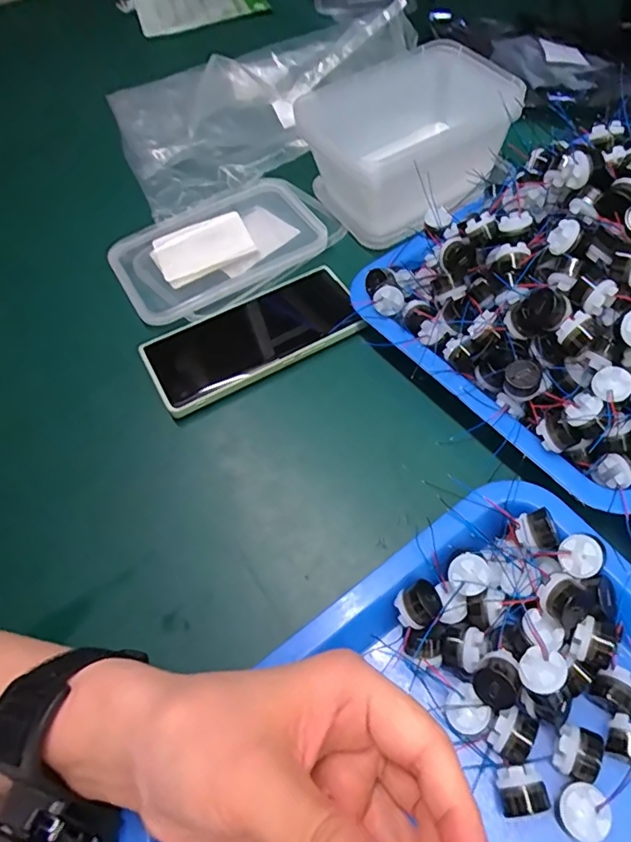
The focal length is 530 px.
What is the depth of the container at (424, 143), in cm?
46.1
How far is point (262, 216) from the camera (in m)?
0.446
